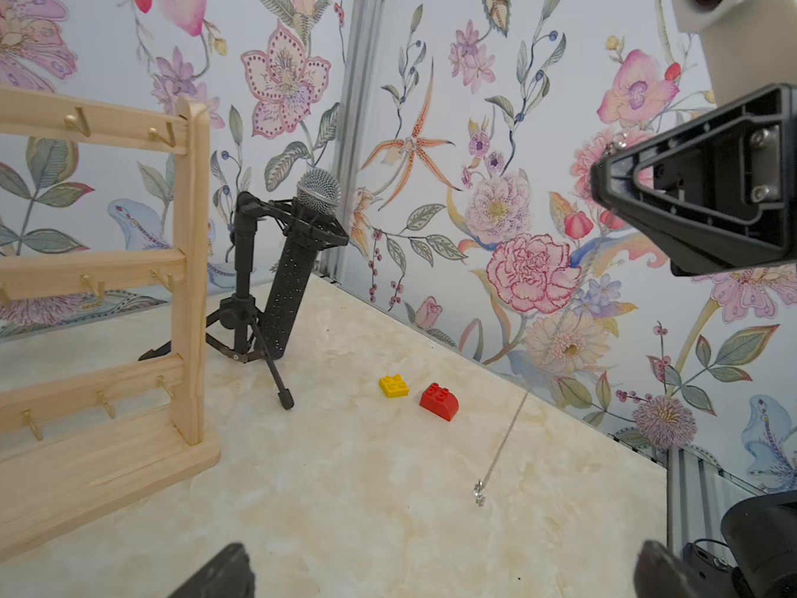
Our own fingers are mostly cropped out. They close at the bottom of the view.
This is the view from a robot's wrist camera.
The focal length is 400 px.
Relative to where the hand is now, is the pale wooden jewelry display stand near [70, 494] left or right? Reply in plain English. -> In this image, the pale wooden jewelry display stand sits on the gripper's left.
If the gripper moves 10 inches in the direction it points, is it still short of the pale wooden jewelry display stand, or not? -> No
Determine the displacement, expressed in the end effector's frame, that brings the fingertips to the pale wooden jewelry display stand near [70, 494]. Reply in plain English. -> Measured from the fingertips in the gripper frame, the pale wooden jewelry display stand near [70, 494] lies 11.4 inches to the left, 5.8 inches down and 6.2 inches forward.
